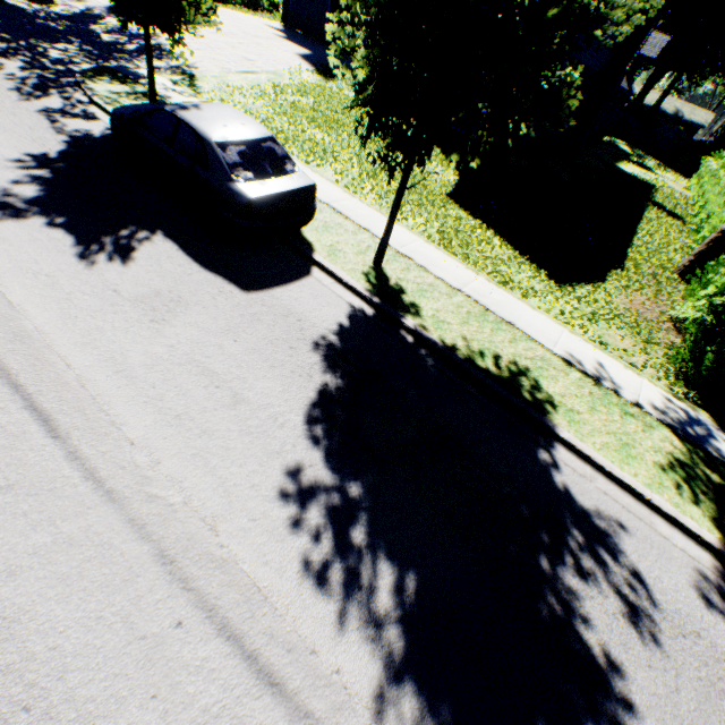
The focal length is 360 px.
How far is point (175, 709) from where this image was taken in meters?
2.63

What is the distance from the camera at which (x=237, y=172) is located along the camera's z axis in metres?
6.16

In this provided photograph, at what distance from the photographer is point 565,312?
8.89 meters

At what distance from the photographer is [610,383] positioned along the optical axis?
23.2ft

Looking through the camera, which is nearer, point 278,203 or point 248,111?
point 278,203

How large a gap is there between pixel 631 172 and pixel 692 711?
28651mm

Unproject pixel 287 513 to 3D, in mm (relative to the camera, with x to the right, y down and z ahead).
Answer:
(-787, 1581, 3789)

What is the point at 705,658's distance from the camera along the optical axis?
3980 millimetres

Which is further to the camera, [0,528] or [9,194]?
[9,194]

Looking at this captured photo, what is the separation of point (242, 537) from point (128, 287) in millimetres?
4082

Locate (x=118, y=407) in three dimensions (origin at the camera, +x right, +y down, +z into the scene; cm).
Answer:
(-274, 50, 407)

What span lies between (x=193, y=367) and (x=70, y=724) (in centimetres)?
329

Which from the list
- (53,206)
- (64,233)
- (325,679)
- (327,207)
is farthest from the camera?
(327,207)

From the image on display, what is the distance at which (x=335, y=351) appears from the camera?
5676mm

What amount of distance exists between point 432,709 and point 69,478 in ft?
12.6

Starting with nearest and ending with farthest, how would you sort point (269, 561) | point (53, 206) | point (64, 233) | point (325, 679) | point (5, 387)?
point (325, 679) < point (269, 561) < point (5, 387) < point (64, 233) < point (53, 206)

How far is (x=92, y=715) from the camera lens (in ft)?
8.23

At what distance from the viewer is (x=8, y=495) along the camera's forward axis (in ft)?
10.6

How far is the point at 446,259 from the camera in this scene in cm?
880

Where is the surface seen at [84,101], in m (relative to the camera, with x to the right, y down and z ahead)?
(-7.29, -6.85, 9.51)

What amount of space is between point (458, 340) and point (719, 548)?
463 cm

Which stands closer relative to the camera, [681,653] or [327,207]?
[681,653]

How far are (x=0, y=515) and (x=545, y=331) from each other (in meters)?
8.65
